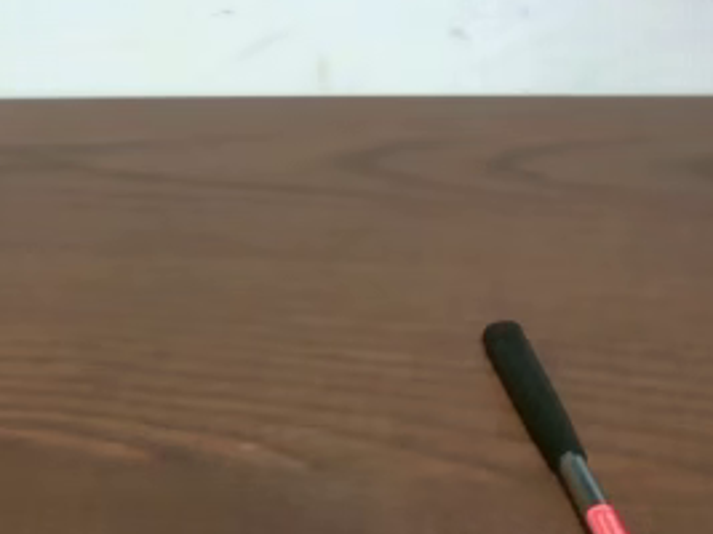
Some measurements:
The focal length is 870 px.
How far apart are pixel <404, 481> and pixel <460, 244> in real space, point to point in cm? Return JSON.
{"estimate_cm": 16}
How far apart are pixel <353, 308> and pixel <4, 9> in real space, point to point in cm? Return JSON.
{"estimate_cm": 36}
How far apart are pixel <700, 441> and pixel <260, 108> in real space, point to point in cm? Return JSON.
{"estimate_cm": 37}
Is pixel <460, 244> in excess of 74 centimetres from the lens? Return JSON.
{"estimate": false}
